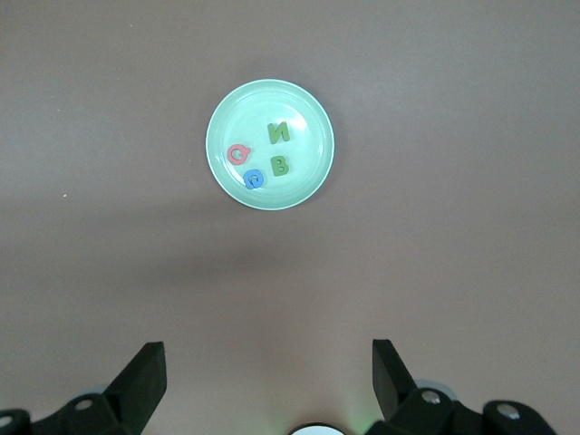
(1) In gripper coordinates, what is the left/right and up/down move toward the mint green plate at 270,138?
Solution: 0.019 m left, then 0.141 m up.
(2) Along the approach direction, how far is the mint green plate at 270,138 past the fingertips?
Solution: Approximately 0.409 m.
